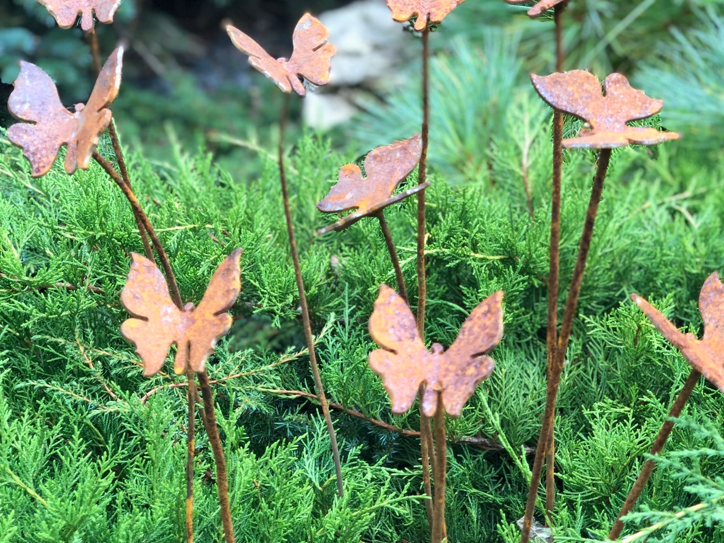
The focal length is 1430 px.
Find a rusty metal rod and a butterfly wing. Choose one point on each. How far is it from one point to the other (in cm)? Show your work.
Rusty metal rod: pixel (553, 391), depth ≈ 74.4 cm
Butterfly wing: pixel (397, 349), depth ≈ 68.7 cm
Gap across the image ≈ 8.6 cm
Depth gap = 74.4 − 68.7 = 5.7 cm
Distance = √(gap across the image² + depth gap²) = √(8.6² + 5.7²) = 10.3 cm
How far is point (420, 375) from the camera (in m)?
0.68
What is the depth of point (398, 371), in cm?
67.7
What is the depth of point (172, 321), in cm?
70.4
